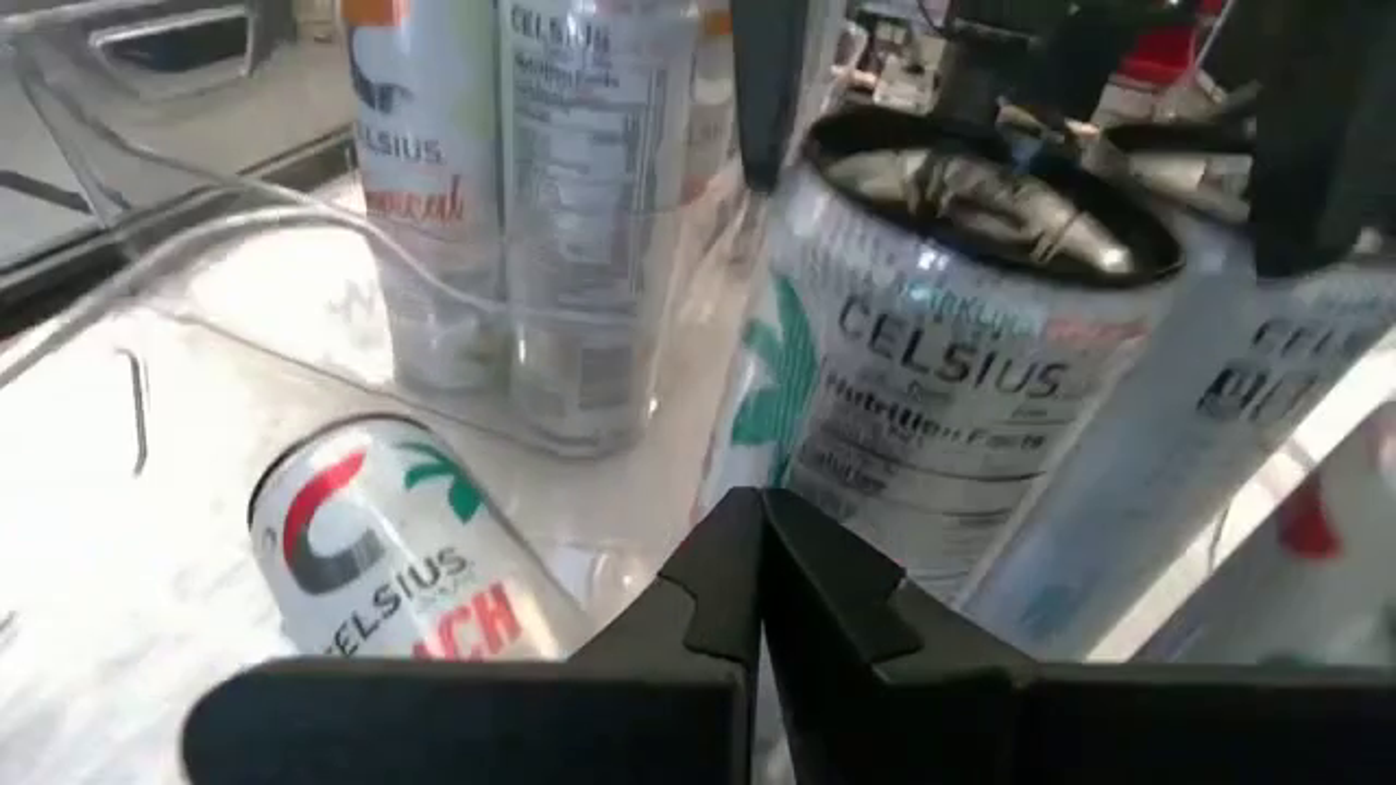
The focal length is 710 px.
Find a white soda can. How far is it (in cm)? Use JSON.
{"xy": [598, 55], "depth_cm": 17.7}
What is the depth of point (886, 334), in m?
0.085
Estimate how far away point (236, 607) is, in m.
0.200
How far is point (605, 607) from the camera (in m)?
0.217
